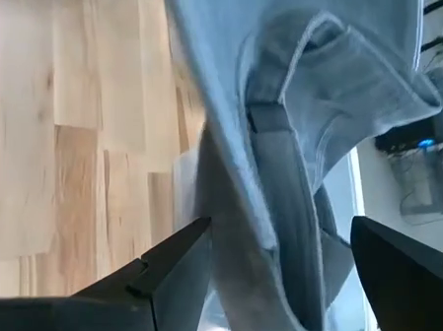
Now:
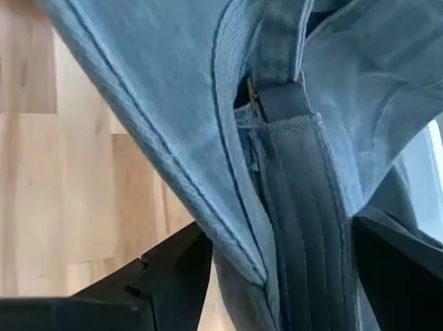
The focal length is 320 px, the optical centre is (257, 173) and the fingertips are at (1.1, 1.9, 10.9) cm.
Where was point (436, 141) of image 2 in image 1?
[355, 162]
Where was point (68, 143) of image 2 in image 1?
[5, 129]
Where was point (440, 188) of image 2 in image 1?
[356, 202]
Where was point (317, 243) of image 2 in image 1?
[291, 231]
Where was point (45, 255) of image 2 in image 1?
out of view
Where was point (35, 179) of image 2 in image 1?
out of view
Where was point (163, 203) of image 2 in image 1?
[105, 199]
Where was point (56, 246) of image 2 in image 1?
out of view
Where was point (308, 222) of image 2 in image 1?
[285, 216]
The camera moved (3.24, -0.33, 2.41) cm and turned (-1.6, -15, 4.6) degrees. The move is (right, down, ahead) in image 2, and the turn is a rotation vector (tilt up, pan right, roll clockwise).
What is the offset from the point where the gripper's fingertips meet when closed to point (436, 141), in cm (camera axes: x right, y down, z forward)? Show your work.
In image 1: (355, 162)
Lens distortion: small, but the shift is too small to rely on once the turn is undone
Depth: about 31.4 cm
Right of the camera = (x - centre x) * depth / focal length = (436 - 257) * 31.4 / 320 = 17.6 cm
Down from the camera = (y - centre y) * depth / focal length = (141 - 173) * 31.4 / 320 = -3.1 cm
Offset = (right, down, depth) - fingertips = (17.6, -3.1, 31.4) - (1.1, 1.9, 10.9) = (16.5, -5.0, 20.5) cm
Between the fingers? no
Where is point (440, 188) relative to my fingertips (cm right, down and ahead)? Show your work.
In image 1: (356, 202)
Lens distortion: small, but the shift is too small to rely on once the turn is undone
Depth: about 30.4 cm
Right of the camera: about 17.6 cm
Down from the camera: about 1.5 cm
Offset = (right, down, depth) - fingertips = (17.6, 1.5, 30.4) - (1.1, 1.9, 10.9) = (16.5, -0.4, 19.5) cm
Between the fingers? no
